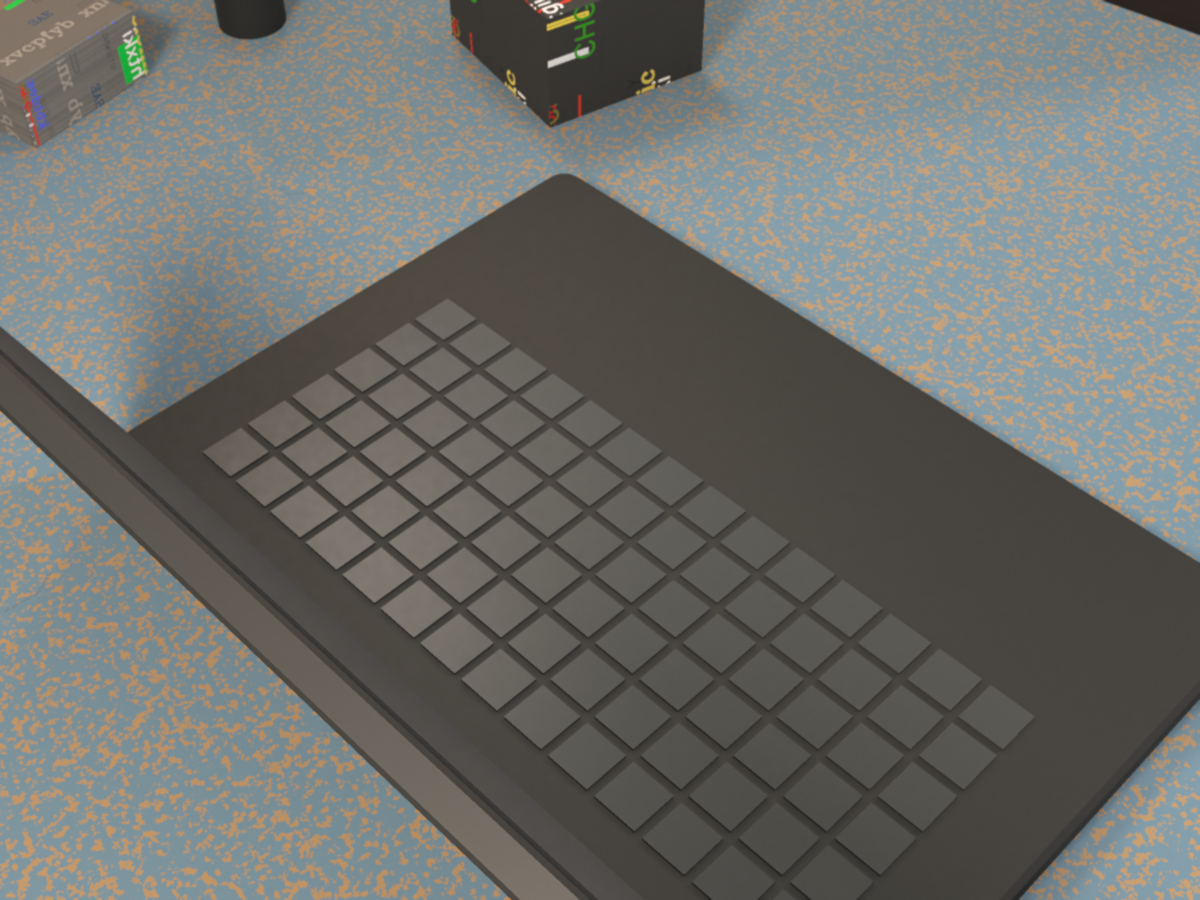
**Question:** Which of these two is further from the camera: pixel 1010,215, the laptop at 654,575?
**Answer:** Pixel 1010,215

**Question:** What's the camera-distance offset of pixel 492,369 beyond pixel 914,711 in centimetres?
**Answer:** 10.1 centimeters

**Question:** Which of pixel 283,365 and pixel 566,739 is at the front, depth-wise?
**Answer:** Pixel 566,739

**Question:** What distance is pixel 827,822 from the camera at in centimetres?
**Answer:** 45.8 centimeters

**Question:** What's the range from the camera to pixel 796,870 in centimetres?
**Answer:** 44.9 centimeters

